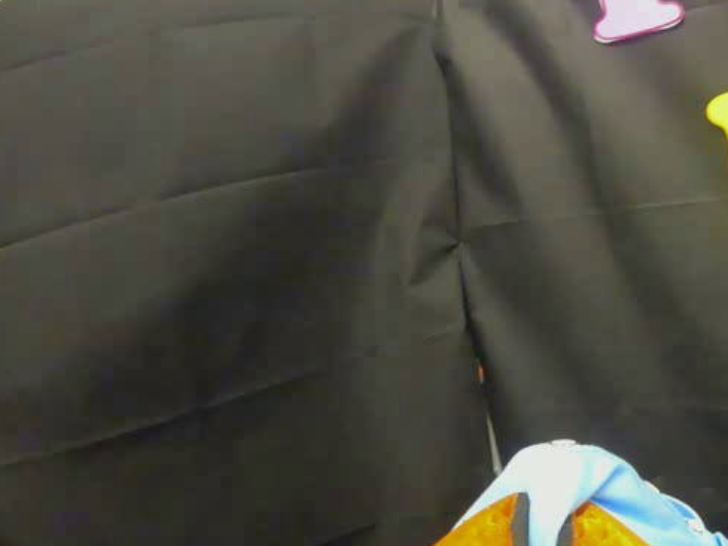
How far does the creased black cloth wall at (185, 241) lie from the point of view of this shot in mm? 780 mm
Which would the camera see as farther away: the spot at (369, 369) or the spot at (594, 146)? the spot at (369, 369)
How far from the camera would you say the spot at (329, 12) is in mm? 883 mm
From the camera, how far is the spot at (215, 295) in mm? 804 mm
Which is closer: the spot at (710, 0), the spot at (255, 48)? the spot at (710, 0)
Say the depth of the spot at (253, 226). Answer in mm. 827 mm
